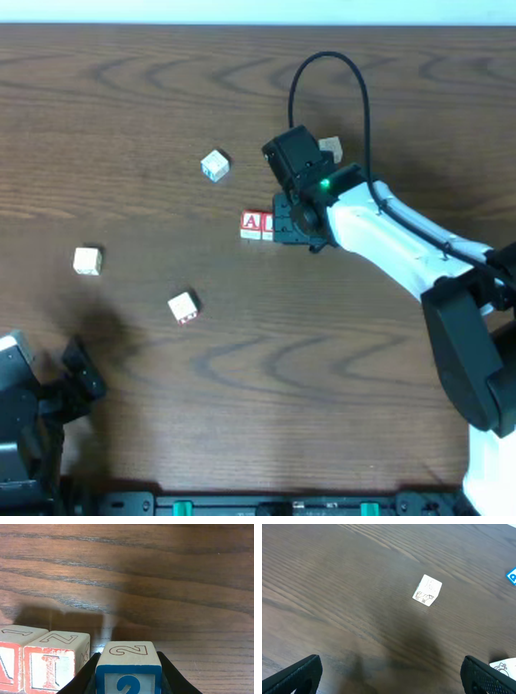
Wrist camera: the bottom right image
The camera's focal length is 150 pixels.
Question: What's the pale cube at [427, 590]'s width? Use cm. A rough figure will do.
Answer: 3 centimetres

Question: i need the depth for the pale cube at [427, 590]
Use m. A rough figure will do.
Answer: 0.22 metres

